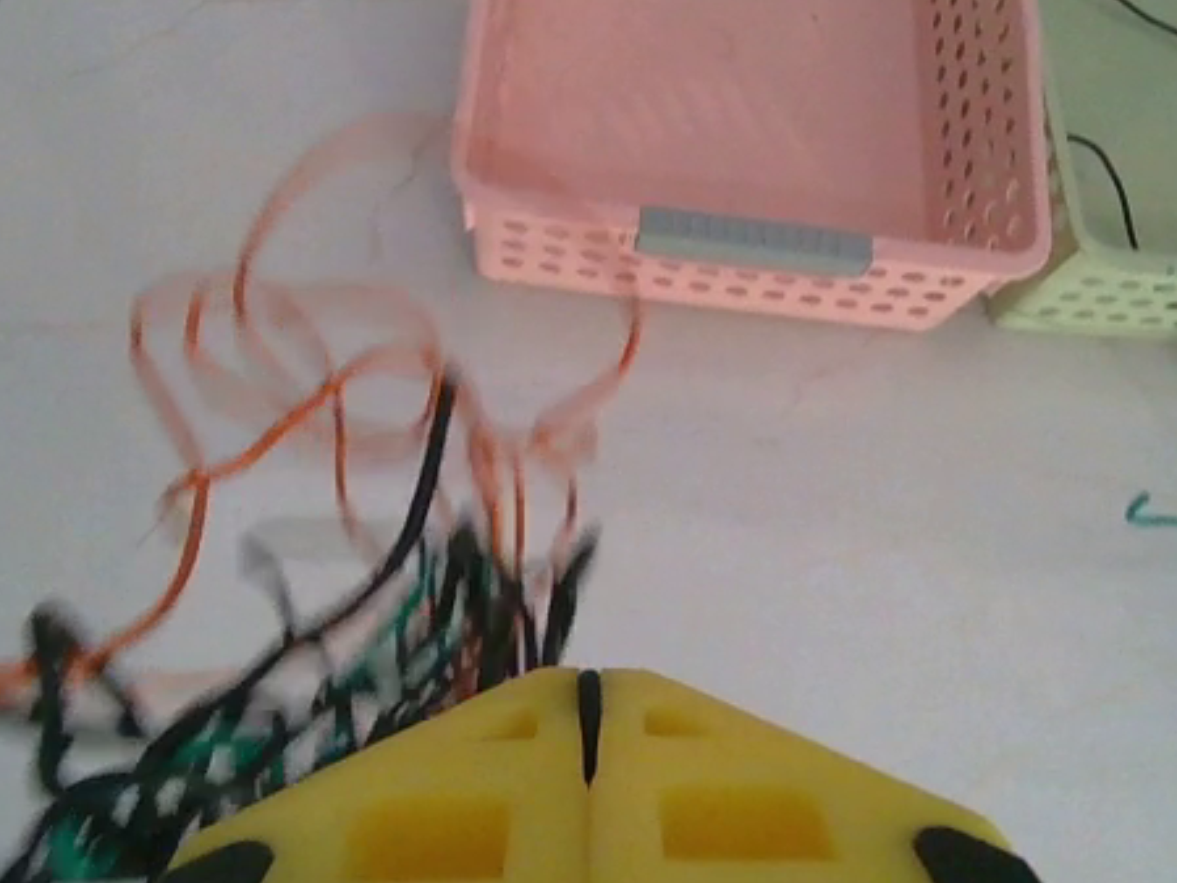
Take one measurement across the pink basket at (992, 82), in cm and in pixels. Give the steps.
Actual size ≈ 21.7 cm
Edge pixels: (467, 22), (1036, 22)
Size in the image = 1036 - 467 = 569 px
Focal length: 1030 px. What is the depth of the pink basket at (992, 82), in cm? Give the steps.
Distance from the camera = focal length * actual size / size in the image = 1030 * 21.7 / 569 = 39.3 cm
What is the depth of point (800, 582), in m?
0.384
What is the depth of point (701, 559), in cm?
38.4
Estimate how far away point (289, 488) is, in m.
0.377
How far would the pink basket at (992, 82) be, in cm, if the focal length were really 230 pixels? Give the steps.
Distance from the camera = focal length * actual size / size in the image = 230 * 21.7 / 569 = 8.8 cm
